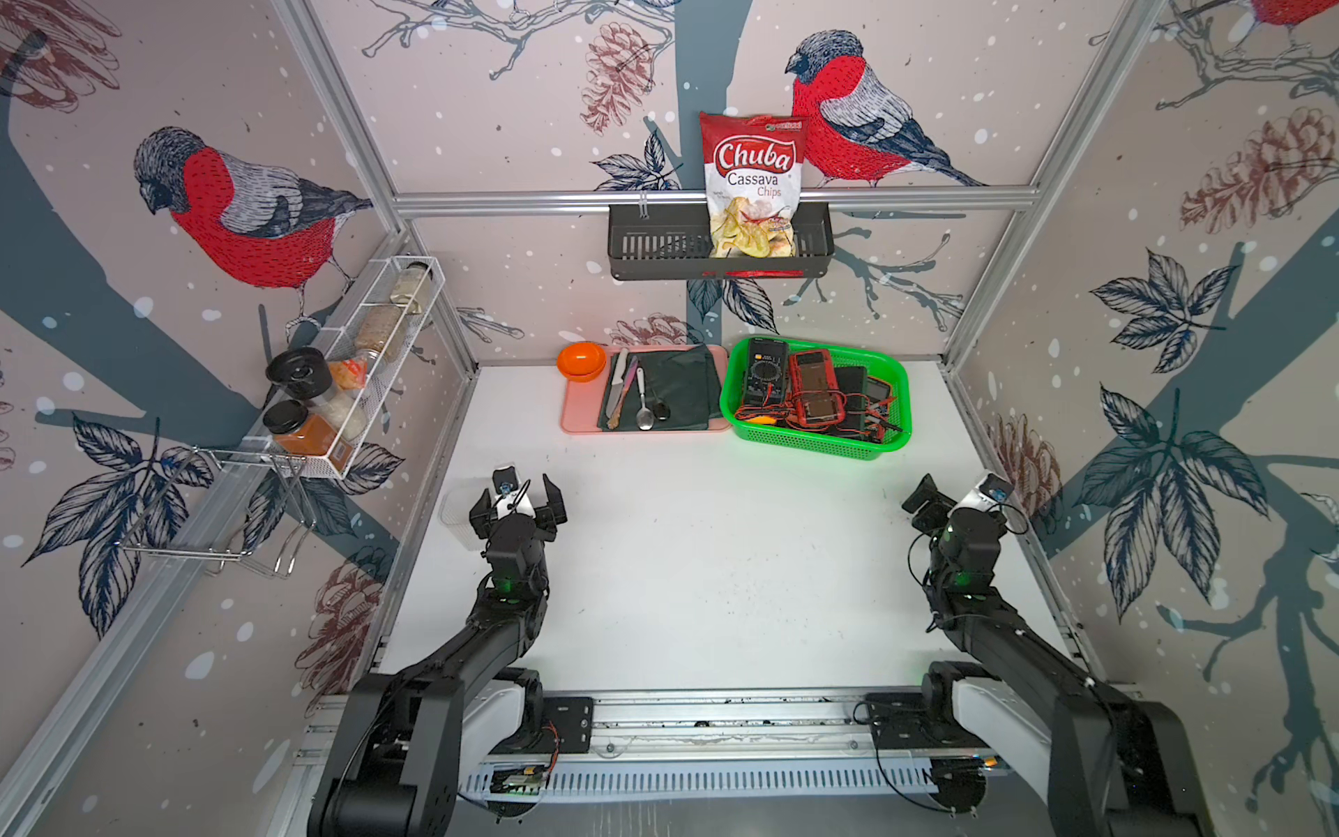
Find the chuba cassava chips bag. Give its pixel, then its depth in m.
(751, 165), 0.829 m
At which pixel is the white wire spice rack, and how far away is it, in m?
(320, 418), 0.635 m
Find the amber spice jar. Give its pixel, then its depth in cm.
(294, 430), 60.4 cm
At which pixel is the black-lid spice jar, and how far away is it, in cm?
(303, 373), 62.7 cm
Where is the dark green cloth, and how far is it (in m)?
(684, 379), 1.183 m
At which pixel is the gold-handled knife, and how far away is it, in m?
(617, 389), 1.170 m
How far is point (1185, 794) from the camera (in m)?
0.41
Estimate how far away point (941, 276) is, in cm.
111.6
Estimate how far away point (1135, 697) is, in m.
0.78
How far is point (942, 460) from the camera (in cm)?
106.1
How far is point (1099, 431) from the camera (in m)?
0.83
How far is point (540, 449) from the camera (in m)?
1.08
